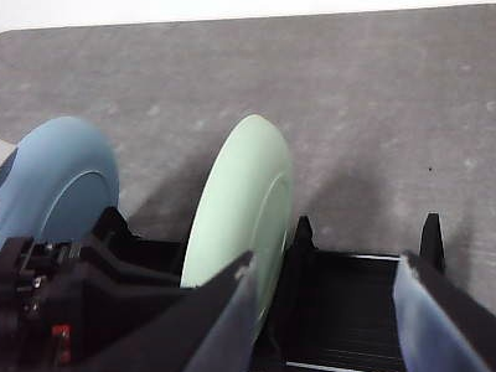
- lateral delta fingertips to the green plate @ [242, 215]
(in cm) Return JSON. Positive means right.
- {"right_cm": -5.4}
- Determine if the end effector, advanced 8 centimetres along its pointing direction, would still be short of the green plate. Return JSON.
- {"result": true}
